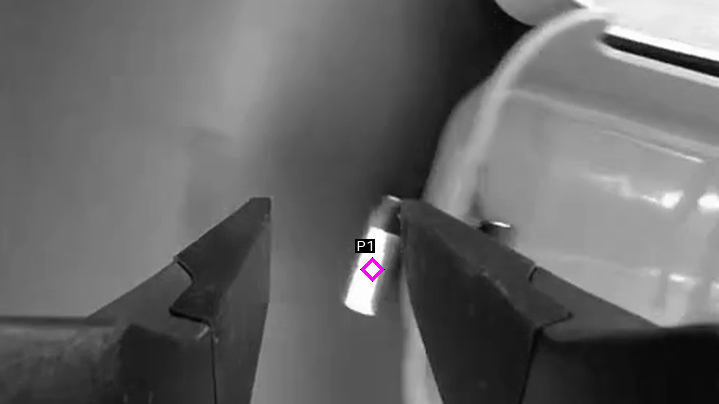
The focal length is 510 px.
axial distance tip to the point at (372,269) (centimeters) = 9.5
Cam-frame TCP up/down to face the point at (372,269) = down
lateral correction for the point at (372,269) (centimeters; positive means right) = 2.5
